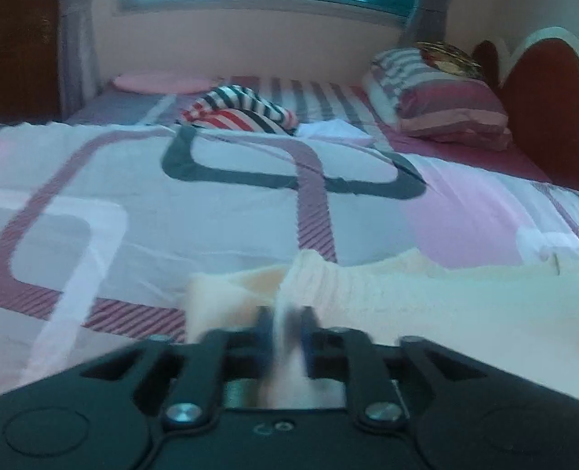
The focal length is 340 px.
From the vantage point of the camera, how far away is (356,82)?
1.68m

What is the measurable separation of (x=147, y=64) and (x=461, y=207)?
180.6 cm

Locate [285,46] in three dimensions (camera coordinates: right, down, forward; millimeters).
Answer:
(-20, -981, 1566)

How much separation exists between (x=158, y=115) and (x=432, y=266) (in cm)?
114.3

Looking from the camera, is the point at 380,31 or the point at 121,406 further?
the point at 380,31

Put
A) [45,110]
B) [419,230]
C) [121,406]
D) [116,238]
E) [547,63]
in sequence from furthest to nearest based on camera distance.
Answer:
1. [45,110]
2. [547,63]
3. [419,230]
4. [116,238]
5. [121,406]

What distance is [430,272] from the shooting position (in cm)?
21.2

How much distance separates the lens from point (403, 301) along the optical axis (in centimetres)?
18.0

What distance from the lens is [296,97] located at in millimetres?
1381

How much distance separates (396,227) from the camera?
25.5 centimetres

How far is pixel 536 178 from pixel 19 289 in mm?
1407

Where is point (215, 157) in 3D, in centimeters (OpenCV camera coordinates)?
(-6.9, -7.3, 30.6)

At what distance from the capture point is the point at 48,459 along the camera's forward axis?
3.7 centimetres

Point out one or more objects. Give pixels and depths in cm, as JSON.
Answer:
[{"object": "striped pillow", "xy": [438, 104], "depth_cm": 109.9}, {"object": "scalloped red headboard", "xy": [543, 109], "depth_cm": 103.5}, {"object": "cream knit garment", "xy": [474, 327], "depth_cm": 17.2}]

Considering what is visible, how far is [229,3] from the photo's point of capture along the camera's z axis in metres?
1.43

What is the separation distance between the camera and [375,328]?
165 millimetres

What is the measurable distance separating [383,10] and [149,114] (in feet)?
4.39

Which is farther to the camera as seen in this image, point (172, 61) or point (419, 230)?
point (172, 61)
